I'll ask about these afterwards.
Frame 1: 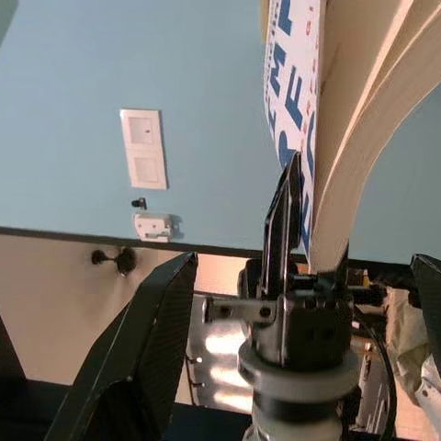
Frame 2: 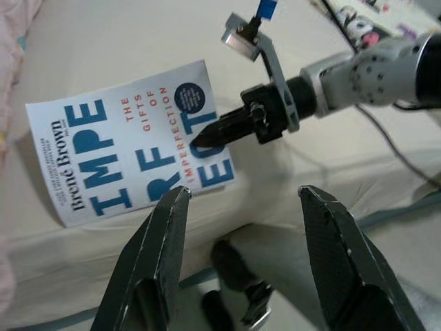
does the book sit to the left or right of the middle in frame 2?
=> Left.
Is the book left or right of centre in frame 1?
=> Right.
